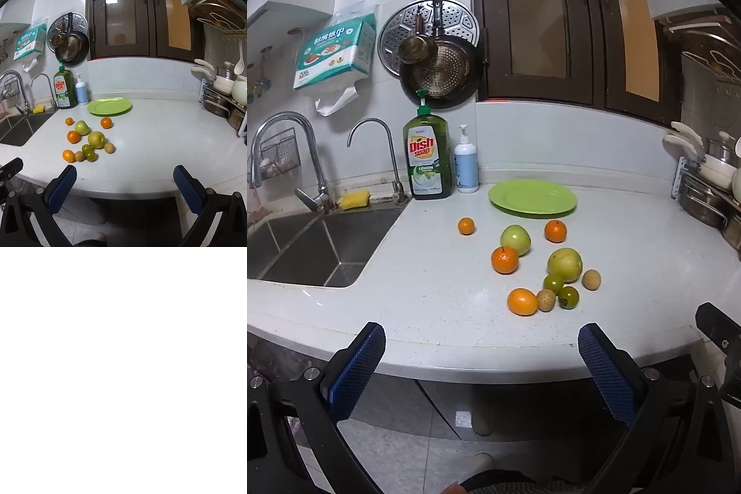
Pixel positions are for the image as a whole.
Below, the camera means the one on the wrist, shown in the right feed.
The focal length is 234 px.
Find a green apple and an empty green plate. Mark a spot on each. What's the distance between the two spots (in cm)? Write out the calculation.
Green apple: pixel (515, 239), depth ≈ 36.1 cm
Empty green plate: pixel (532, 197), depth ≈ 57.5 cm
Difference across the image ≈ 14.7 cm
Depth difference = 57.5 − 36.1 = 21.4 cm
Straight-line distance = √(difference across the image² + depth difference²) = √(14.7² + 21.4²) = 26.0 cm
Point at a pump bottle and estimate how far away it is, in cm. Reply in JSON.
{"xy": [466, 162], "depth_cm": 57.0}
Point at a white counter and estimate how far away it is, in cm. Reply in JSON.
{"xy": [427, 289], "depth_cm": 33.2}
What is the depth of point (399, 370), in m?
0.238
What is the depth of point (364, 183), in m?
0.696
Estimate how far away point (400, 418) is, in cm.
52.7
